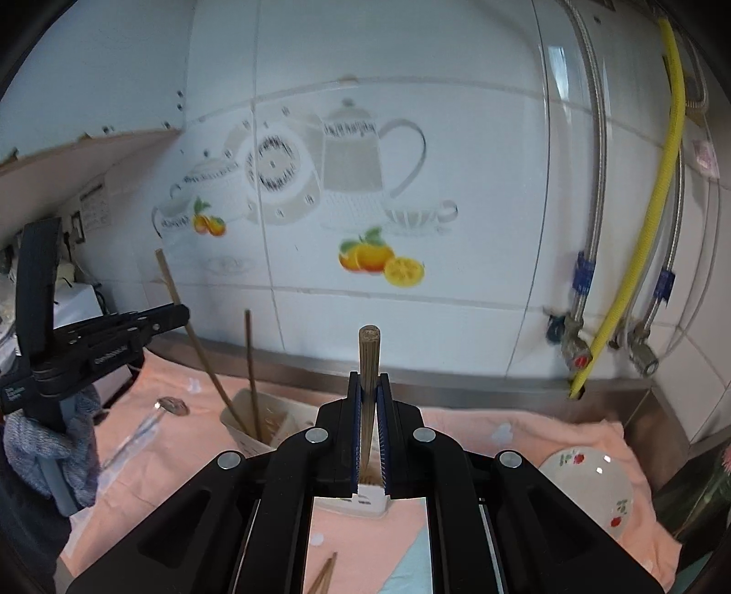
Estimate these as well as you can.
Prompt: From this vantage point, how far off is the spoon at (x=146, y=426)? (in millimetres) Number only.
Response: 372

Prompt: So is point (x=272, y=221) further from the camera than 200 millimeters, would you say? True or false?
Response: True

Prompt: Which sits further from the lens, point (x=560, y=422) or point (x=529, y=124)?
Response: point (x=560, y=422)

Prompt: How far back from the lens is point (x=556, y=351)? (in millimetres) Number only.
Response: 317

